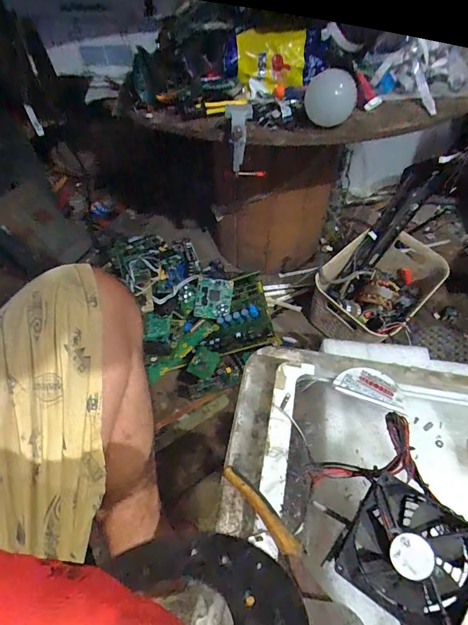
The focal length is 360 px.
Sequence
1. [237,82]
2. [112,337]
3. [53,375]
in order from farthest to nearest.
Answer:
1. [237,82]
2. [112,337]
3. [53,375]

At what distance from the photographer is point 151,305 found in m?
0.831

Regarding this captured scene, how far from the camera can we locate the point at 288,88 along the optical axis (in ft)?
1.801

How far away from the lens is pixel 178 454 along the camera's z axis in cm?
71.6

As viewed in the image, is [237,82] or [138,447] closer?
[138,447]

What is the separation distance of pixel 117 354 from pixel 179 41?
52.7 cm

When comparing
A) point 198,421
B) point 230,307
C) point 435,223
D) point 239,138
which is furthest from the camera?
point 435,223

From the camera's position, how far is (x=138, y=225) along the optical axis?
1.263m

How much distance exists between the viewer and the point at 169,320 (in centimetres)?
83.7

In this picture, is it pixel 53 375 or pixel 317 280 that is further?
pixel 317 280

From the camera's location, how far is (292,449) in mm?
392

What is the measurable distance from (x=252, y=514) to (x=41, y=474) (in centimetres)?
19.5

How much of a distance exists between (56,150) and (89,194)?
0.738 feet

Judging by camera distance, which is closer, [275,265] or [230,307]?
[230,307]

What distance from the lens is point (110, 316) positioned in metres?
0.363

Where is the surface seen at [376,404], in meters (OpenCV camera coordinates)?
(0.166, 0.107, 0.420)

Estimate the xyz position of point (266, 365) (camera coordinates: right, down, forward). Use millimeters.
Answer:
(42, 68, 466)

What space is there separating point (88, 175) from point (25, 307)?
1004 millimetres

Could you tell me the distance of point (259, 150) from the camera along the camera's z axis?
51.3 centimetres

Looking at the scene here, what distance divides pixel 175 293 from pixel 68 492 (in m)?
0.580

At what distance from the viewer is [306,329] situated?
0.858 meters

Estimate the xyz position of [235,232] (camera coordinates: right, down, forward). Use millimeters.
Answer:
(5, -206, 933)

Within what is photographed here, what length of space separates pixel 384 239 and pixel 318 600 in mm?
744
